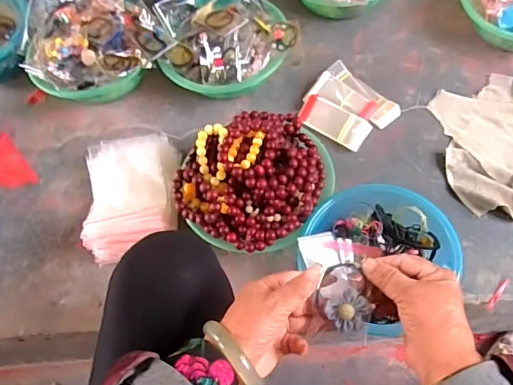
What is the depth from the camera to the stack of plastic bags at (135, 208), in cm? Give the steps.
Edges: (117, 139), (117, 262)
Real size parallel to the image plane ~ 20.2 cm
Size in pixels = 262 - 139 = 123 px
Focal length ~ 470 px
Distance from the camera = focal length * real size / size in pixels = 470 * 20.2 / 123 = 77.2 cm
